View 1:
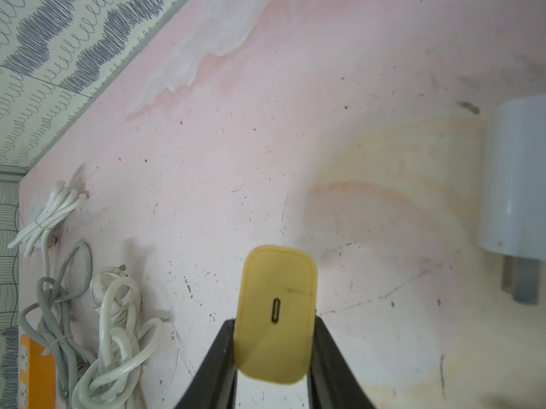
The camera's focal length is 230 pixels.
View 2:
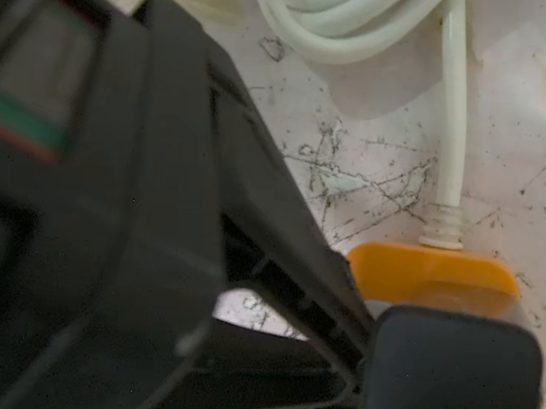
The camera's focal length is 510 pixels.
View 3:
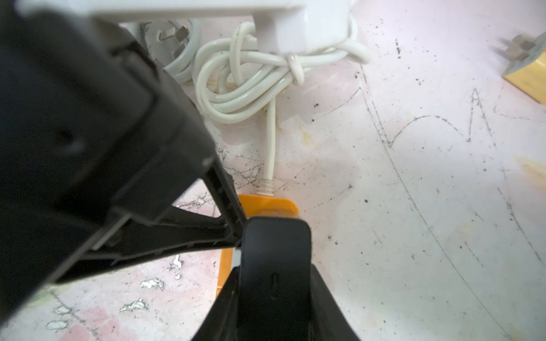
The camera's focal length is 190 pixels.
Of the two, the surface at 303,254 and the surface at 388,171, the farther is the surface at 388,171.
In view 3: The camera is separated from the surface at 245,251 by eight centimetres.
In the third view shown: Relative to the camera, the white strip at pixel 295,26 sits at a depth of six centimetres.
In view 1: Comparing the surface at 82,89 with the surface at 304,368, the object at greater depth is the surface at 82,89.
